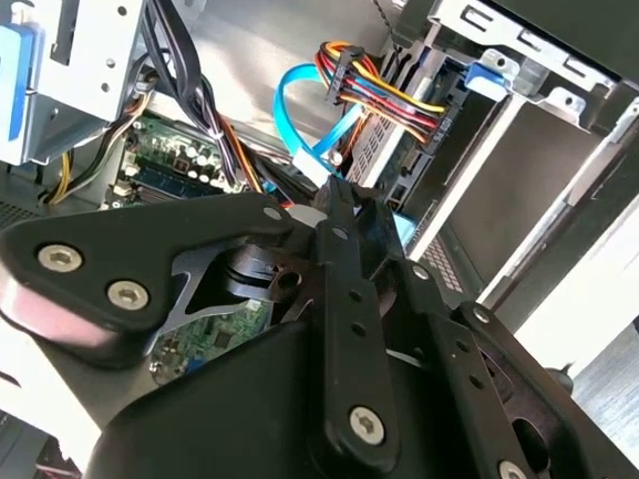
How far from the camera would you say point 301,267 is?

11.2 centimetres.

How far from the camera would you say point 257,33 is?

31.3 centimetres.

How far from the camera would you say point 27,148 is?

19.3 centimetres.

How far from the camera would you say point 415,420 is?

7.8 centimetres.

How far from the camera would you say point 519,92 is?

18.6 centimetres.

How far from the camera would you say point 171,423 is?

5.9 centimetres.

